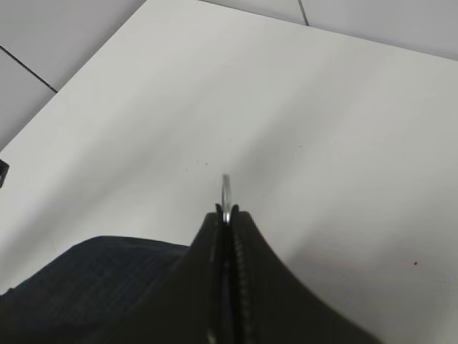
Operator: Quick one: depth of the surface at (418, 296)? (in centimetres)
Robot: 25.3 centimetres
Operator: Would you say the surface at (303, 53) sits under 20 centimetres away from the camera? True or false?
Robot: false
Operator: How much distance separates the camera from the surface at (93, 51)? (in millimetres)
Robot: 709 millimetres
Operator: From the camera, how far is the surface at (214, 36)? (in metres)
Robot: 0.547 metres
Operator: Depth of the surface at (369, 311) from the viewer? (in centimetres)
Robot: 26.2 centimetres
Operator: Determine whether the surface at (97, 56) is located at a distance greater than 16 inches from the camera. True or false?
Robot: true
